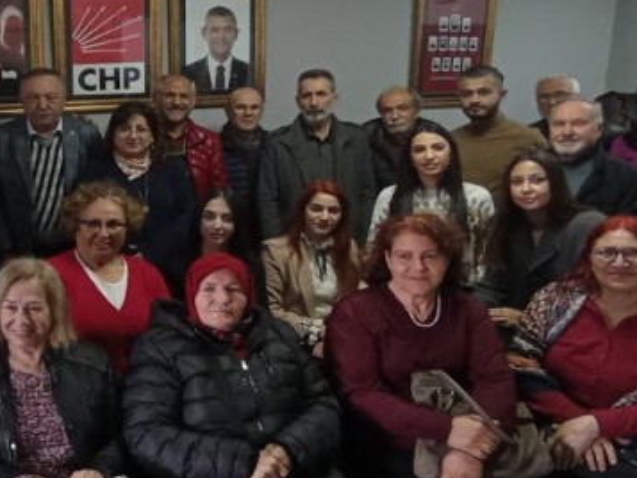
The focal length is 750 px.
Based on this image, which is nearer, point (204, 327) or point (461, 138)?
point (204, 327)

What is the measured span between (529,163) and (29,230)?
198 cm

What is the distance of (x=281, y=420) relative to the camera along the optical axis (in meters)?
2.11

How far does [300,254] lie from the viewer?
289 cm

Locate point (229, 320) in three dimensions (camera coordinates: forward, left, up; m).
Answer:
(2.10, 0.25, -0.23)

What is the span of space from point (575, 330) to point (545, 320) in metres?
0.09

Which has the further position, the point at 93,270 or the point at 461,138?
the point at 461,138

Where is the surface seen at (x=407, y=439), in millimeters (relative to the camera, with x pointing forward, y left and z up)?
(2222, -245, -581)

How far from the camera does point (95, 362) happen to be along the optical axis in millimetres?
2025

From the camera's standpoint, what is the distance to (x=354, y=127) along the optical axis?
3988 millimetres

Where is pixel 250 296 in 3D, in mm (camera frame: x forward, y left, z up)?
(2182, 202, -170)

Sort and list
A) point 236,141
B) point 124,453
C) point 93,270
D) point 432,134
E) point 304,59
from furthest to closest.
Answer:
point 304,59, point 236,141, point 432,134, point 93,270, point 124,453

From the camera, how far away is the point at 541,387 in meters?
2.45

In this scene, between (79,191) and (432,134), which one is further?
(432,134)

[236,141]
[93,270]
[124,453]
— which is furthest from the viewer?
[236,141]

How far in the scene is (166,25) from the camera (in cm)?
441

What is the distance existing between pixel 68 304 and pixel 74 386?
0.82ft

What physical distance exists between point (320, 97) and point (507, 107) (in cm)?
310

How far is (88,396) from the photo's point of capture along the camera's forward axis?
1.98 metres

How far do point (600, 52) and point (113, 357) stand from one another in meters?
5.90

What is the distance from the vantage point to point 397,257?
2315mm

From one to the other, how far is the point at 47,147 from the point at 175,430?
1.77 m

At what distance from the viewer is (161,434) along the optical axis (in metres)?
1.95
